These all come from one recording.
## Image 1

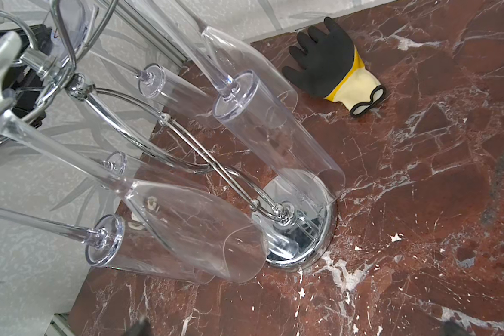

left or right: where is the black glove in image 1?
right
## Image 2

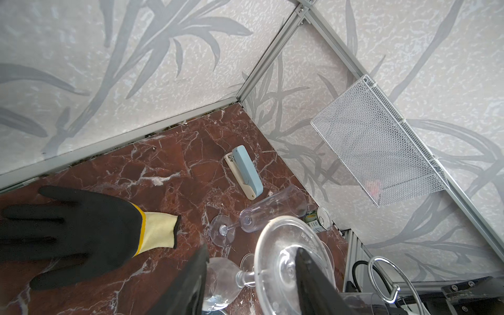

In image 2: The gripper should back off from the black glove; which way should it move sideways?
right
